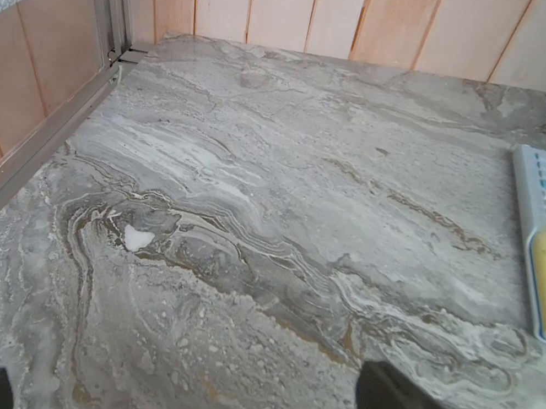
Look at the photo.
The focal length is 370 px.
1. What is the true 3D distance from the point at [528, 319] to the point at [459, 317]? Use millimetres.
Looks like 37 millimetres.
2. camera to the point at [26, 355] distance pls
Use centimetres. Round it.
17 centimetres from the camera.
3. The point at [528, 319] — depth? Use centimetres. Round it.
About 25 centimetres.
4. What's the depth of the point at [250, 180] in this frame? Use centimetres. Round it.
Approximately 28 centimetres.
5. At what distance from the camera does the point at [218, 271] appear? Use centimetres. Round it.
Close to 23 centimetres.
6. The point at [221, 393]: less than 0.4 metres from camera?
Yep
